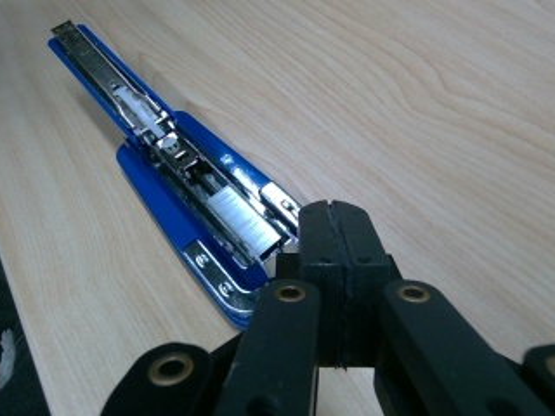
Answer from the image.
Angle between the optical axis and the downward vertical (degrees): 33
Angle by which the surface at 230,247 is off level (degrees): 66
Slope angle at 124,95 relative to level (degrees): 3
